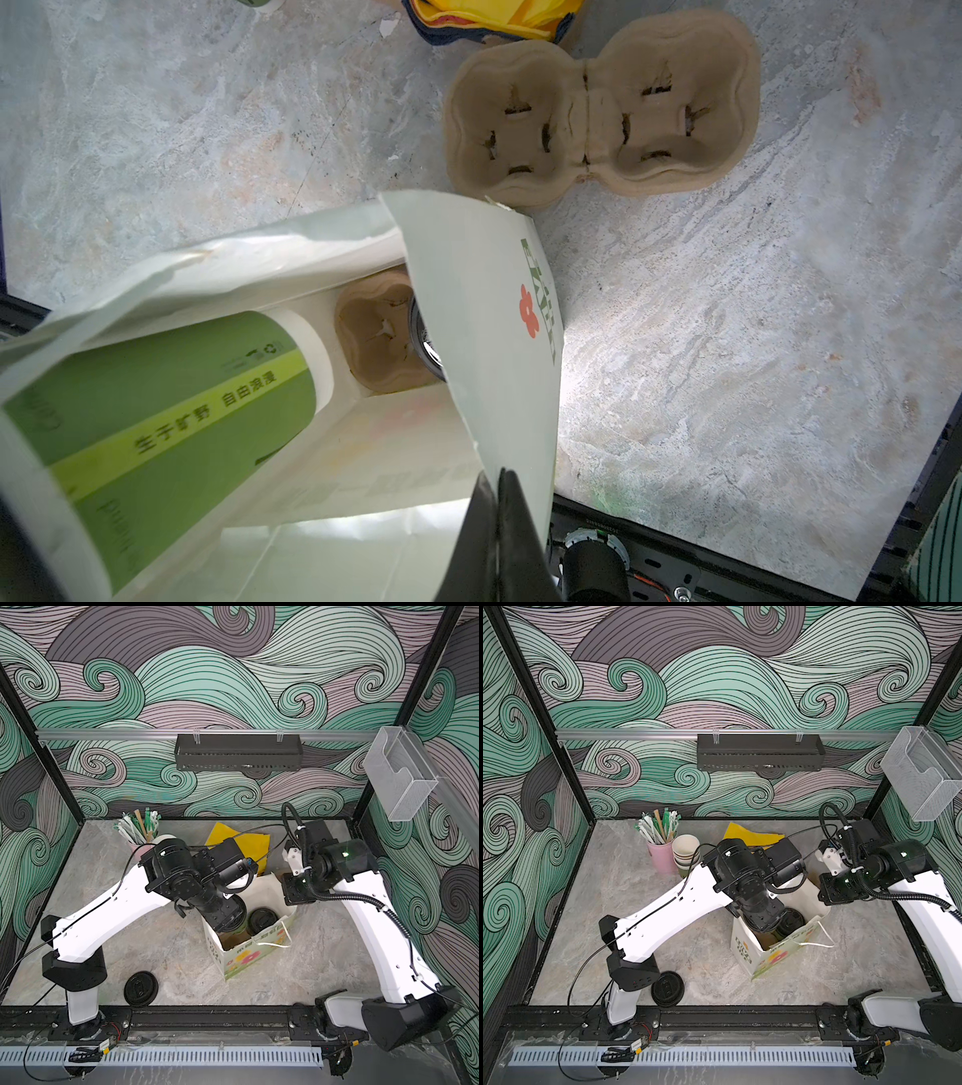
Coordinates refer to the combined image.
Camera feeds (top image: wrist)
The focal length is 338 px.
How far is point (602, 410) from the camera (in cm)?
34.4
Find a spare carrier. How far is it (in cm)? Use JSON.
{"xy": [599, 114], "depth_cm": 25.2}
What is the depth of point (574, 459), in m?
0.357
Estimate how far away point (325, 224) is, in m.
0.092
